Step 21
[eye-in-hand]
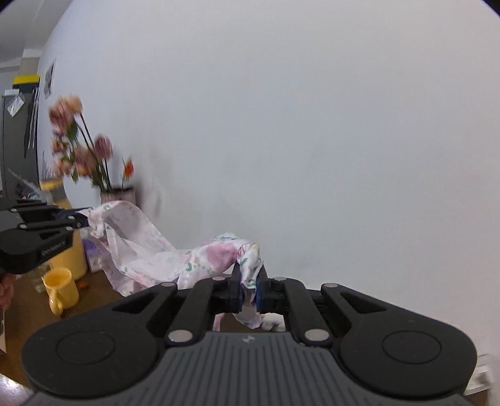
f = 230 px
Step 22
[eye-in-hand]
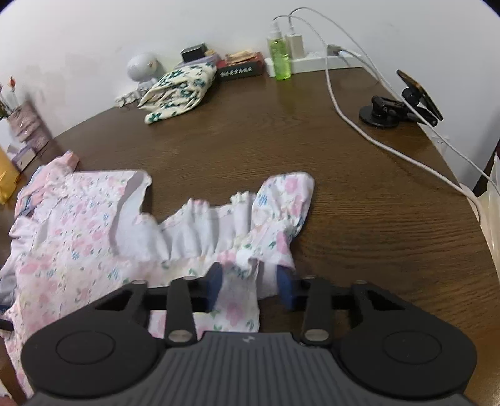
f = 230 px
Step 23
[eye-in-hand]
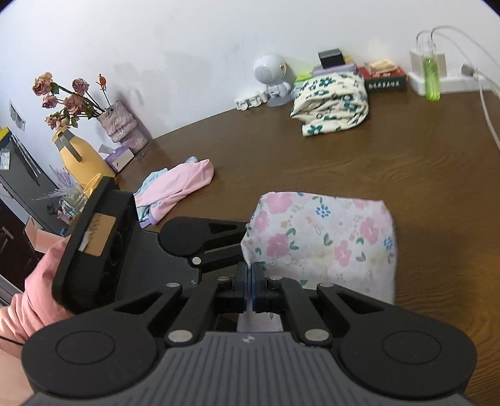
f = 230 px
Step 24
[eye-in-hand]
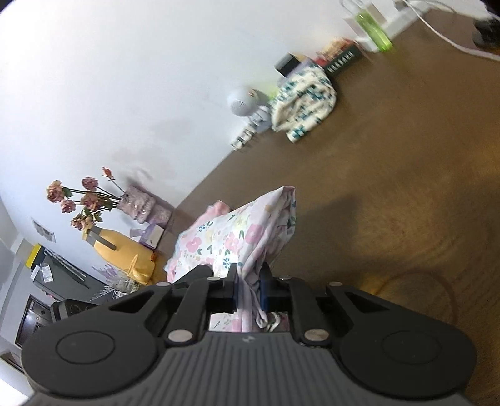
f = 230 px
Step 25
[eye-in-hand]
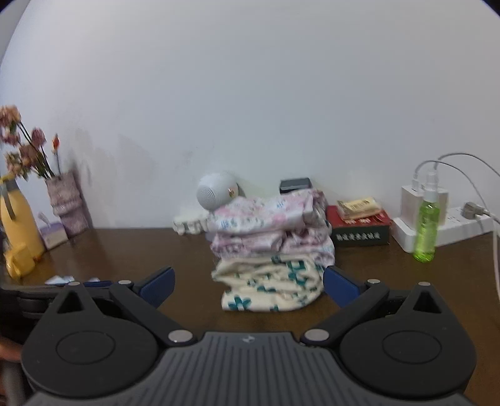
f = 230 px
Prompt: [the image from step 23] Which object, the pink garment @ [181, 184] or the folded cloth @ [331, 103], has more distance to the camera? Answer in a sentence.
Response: The farther one is the pink garment.

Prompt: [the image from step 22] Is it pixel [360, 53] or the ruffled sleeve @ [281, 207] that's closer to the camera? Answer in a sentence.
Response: That's the ruffled sleeve @ [281, 207].

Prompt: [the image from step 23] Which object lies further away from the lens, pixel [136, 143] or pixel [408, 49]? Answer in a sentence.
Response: Pixel [136, 143] sits farther back.

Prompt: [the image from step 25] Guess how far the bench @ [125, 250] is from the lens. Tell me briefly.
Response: 50.2 cm or so.

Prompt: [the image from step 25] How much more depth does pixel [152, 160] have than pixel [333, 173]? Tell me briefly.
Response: About 14.0 cm.

